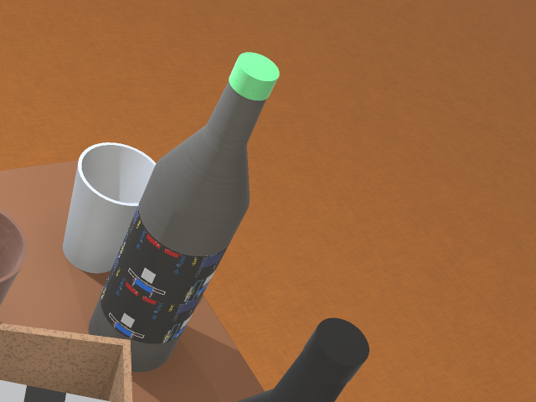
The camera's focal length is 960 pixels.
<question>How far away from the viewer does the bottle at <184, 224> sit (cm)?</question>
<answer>68.6</answer>
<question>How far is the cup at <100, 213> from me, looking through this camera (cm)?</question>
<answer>79.9</answer>
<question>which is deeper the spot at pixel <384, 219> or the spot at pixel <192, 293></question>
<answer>spot at pixel <384, 219></answer>
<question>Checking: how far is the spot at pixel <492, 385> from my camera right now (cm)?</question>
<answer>190.1</answer>
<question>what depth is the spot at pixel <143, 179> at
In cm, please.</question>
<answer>84.9</answer>
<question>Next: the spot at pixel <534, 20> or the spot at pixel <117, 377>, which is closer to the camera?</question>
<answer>spot at pixel <117, 377></answer>
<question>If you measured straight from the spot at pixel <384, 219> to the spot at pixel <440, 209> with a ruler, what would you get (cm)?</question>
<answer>18.0</answer>
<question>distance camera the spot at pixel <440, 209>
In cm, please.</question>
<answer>225.6</answer>
